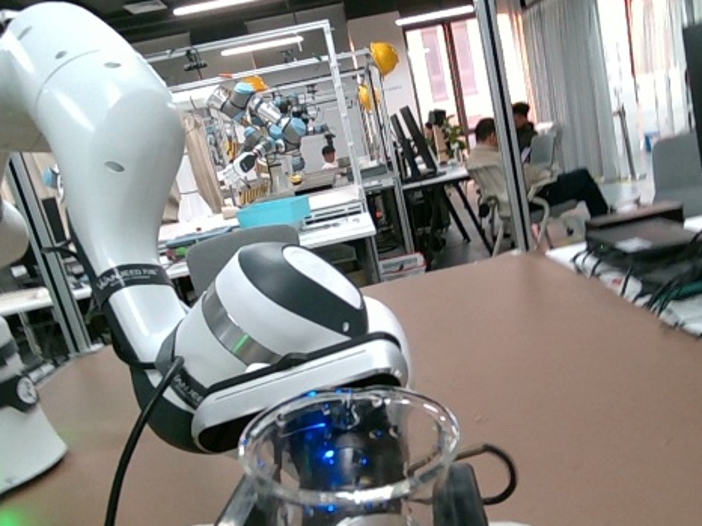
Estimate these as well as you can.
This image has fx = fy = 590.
(1) Which is farther out, the spot at pixel <500, 311> or the spot at pixel <662, 502>?
Solution: the spot at pixel <500, 311>
(2) How far are the spot at pixel <699, 74> and the spot at pixel <656, 454> from each other? Round it. Say it as you would aloud.
Solution: seventy-six centimetres
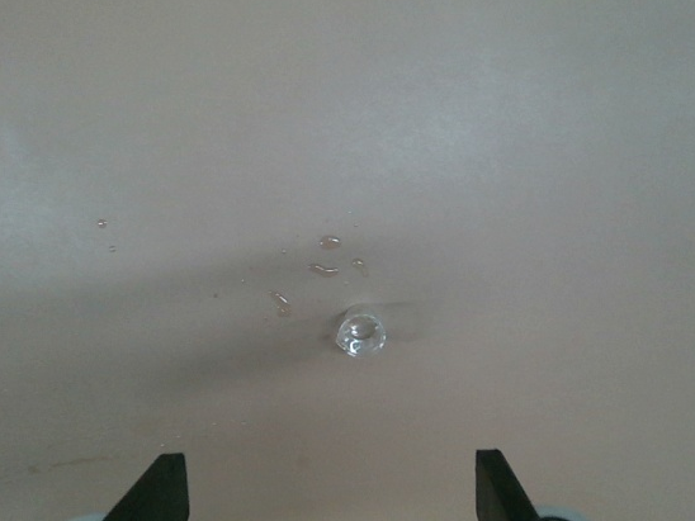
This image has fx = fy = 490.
(3) How far are the spot at pixel <509, 8> and the spot at pixel <351, 432> from each other? Round it. Say it as you would aloud.
Solution: fifty-two centimetres
